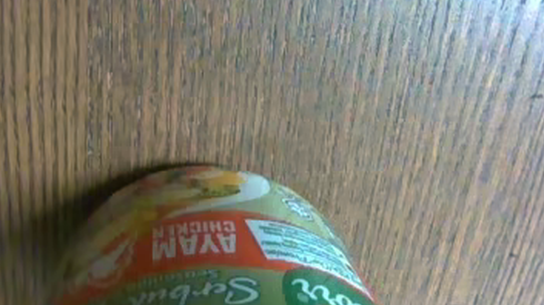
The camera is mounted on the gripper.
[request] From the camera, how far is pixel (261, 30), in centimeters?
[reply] 10.1 centimeters
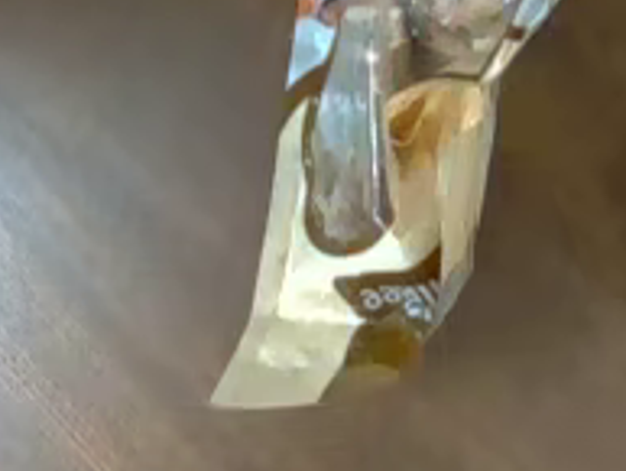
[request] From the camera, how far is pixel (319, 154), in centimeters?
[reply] 37.9 centimeters
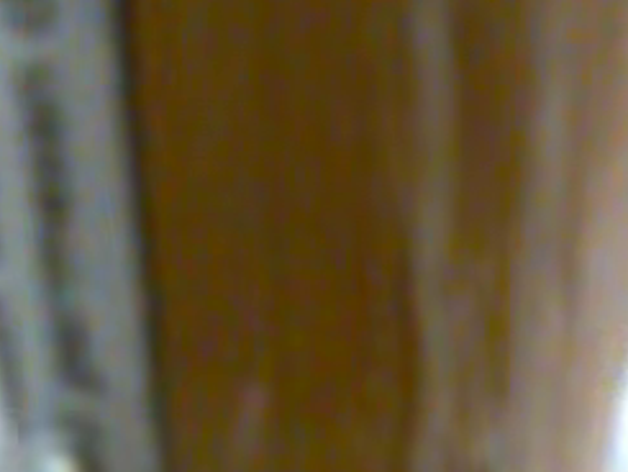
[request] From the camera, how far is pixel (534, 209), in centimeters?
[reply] 9.7 centimeters
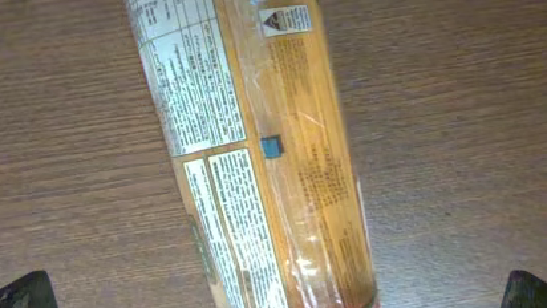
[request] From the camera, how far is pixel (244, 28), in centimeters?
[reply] 16.7 centimeters
